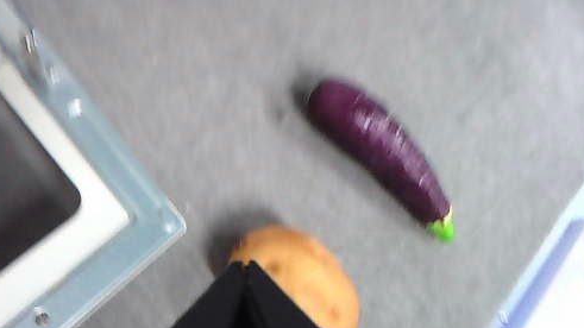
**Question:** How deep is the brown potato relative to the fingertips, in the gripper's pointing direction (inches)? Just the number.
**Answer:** 7.0

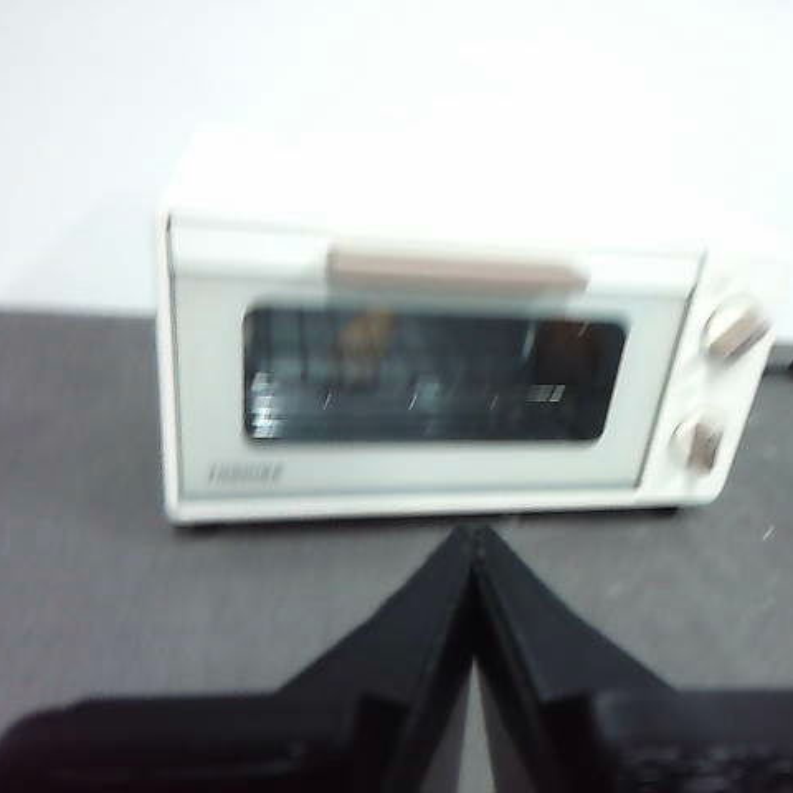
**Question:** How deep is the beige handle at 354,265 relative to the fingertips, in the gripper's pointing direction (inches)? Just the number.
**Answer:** 10.6

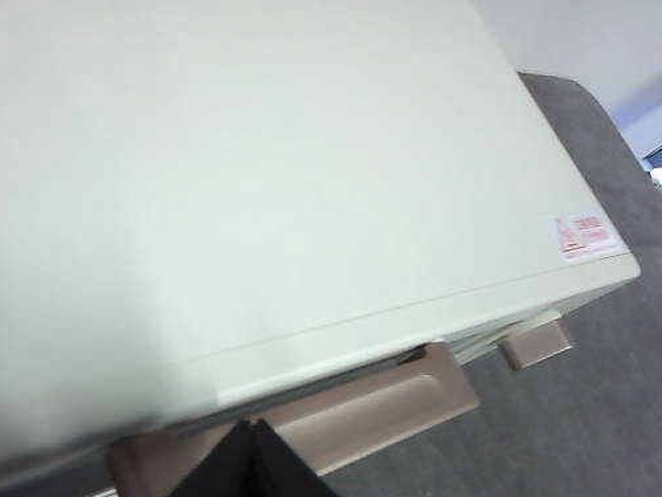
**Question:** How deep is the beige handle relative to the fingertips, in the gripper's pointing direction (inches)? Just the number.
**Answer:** 2.2

